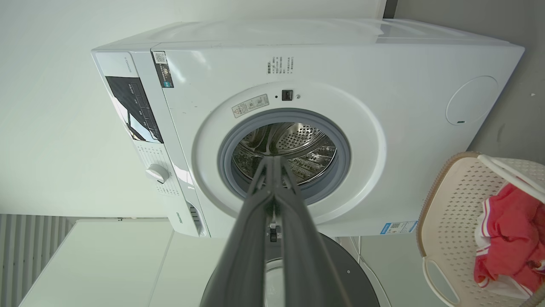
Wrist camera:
**Along the viewing direction, how far away is pixel column 162, row 160? [metres]**
around 0.521 metres

**What depth would a depth sensor at the camera report for pixel column 470, row 294? [metres]**
around 0.413 metres

**Pixel column 81, row 118 is how far from pixel column 470, row 294? [metres]**
around 1.630 metres

**Judging by depth only, is pixel column 81, row 118 nearer to the viewer than pixel column 145, row 140? Write 1 for yes and 0 for no.**
0

**Compared with pixel column 470, row 180, is pixel column 88, row 162 closer to the camera? Write 1 for yes and 0 for no.**
0

**Where along the depth axis is pixel column 253, row 56, counting from the camera? [metres]**
around 0.369 metres

**distance pixel column 470, row 180 and pixel column 253, row 56
[metres]**
around 0.528 metres

